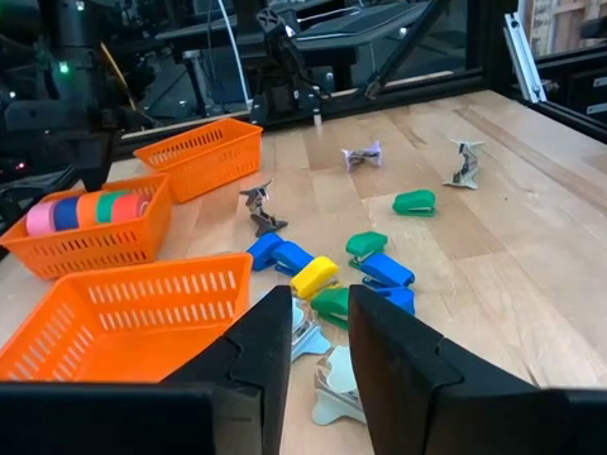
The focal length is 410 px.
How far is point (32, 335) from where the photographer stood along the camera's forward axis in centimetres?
26.3

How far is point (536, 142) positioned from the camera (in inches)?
20.34

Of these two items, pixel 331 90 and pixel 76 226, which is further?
pixel 331 90

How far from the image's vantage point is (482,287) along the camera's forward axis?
1.031 feet

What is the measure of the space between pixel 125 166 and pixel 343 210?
0.437m

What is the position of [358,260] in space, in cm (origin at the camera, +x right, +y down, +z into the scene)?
(4.6, 2.9, 35.3)

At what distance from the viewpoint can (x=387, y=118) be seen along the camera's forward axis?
0.690 m

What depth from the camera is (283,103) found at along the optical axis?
0.705 meters

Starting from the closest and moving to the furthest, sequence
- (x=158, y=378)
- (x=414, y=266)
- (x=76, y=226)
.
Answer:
(x=158, y=378), (x=414, y=266), (x=76, y=226)

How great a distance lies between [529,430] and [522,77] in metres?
0.739

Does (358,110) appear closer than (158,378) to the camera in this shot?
No

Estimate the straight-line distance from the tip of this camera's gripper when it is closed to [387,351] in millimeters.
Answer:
36

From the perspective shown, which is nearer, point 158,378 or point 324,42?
point 158,378

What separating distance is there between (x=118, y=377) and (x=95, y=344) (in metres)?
0.045

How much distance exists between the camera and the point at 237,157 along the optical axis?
1.802 ft

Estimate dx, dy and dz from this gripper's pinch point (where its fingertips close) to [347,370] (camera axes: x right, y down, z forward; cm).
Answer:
(1.9, 5.5, 10.5)

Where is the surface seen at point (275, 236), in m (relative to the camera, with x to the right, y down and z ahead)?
(-0.027, 0.009, 0.377)

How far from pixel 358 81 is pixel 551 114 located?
26.11 inches

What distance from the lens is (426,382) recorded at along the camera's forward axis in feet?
0.201

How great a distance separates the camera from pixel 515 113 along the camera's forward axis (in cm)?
61.4

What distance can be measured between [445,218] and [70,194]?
0.407m

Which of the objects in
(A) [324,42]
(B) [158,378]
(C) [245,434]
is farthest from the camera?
(A) [324,42]

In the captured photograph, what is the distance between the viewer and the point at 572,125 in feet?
1.793

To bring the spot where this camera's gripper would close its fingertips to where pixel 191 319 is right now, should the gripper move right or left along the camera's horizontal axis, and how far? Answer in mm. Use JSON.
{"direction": "left", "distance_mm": 91}

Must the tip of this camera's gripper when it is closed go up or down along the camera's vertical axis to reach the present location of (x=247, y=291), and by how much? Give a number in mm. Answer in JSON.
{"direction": "down", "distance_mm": 24}

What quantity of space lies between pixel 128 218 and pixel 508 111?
1.814 ft

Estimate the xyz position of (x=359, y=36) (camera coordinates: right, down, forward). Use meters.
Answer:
(0.151, -0.520, 1.122)
